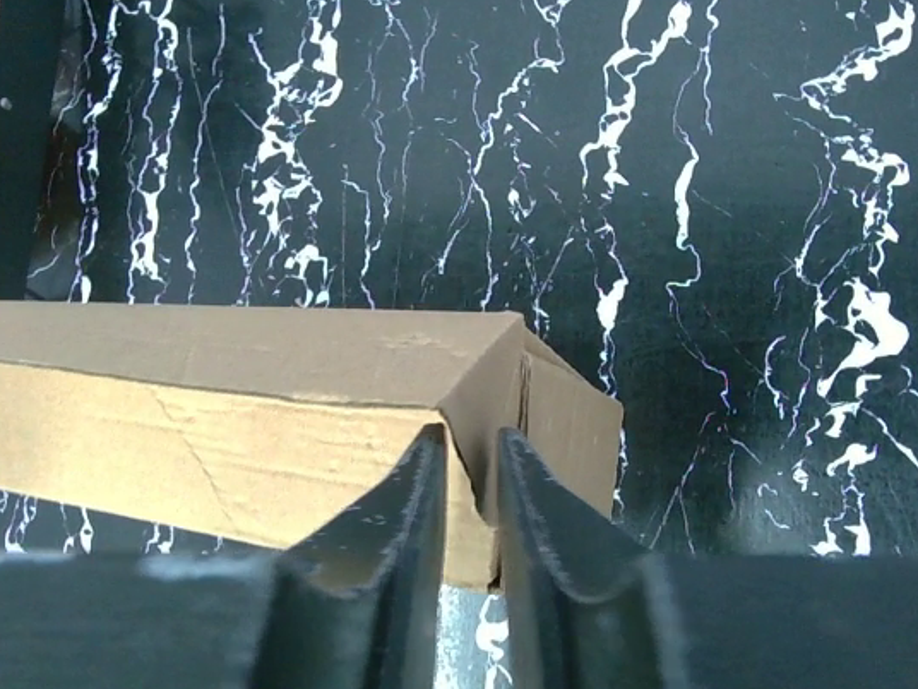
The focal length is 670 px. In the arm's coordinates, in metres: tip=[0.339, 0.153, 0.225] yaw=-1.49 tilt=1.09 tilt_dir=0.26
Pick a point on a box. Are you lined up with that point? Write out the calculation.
Box: at (240, 424)
Going straight down, the gripper lands at: (479, 444)
Gap right in the image: about -0.065 m
Gap up in the image: about 0.007 m
Image right, in the arm's axes = (cos(yaw), sin(yaw)) = (cos(-1.49), sin(-1.49)) = (0.081, -0.997)
Image up, in the arm's axes = (-sin(yaw), cos(yaw)) = (0.997, 0.081)
Move = gap right * image right + gap up * image up = -0.065 * (0.081, -0.997) + 0.007 * (0.997, 0.081) = (0.002, 0.065) m
New position = tip + move = (0.339, 0.153) + (0.002, 0.065) = (0.341, 0.218) m
Length of the move = sqrt(0.002^2 + 0.065^2) = 0.065 m
Lined up (within 0.02 m)? 0.065 >= 0.02, so no
